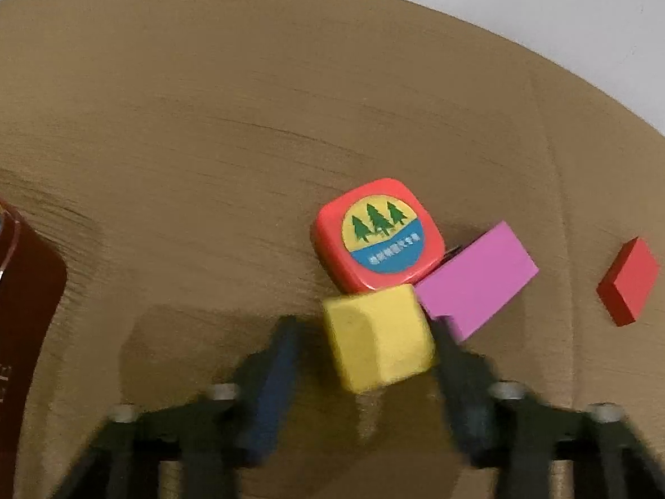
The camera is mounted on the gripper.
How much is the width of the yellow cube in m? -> approximately 0.034 m
